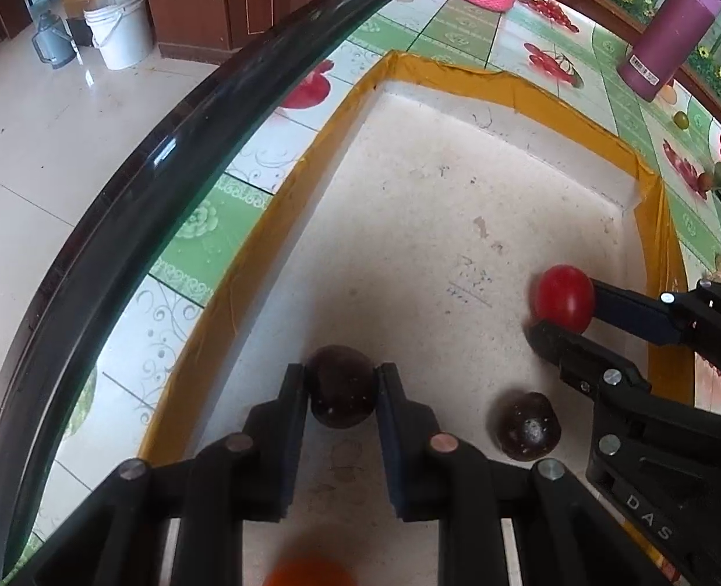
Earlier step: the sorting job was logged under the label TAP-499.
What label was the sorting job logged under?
The sorting job was logged under TAP-499.
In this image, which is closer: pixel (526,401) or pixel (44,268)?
pixel (526,401)
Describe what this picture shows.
Black robot grippers are holding a dark round fruit and a small red one over a shallow white box with yellow edges, which sits on a table with a patterned cloth.
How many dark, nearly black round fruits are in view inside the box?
There are two dark round fruits in the box.
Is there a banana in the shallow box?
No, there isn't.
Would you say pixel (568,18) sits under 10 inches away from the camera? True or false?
false
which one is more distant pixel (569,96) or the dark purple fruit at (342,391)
pixel (569,96)
